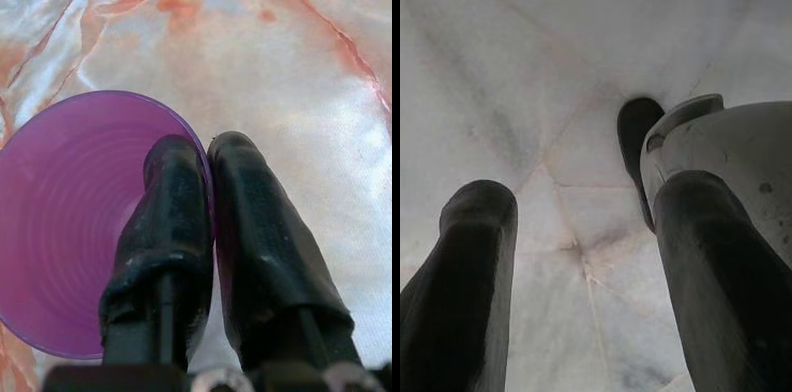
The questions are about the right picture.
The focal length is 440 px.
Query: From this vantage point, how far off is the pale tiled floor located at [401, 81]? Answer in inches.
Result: approximately 21.8 inches
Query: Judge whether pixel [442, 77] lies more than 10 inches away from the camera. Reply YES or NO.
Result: YES
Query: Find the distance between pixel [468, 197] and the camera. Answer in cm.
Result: approximately 8.8 centimetres
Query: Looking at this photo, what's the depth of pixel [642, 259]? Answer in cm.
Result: approximately 62.5 centimetres
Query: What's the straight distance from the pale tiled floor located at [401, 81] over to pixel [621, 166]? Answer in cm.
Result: approximately 31.5 centimetres
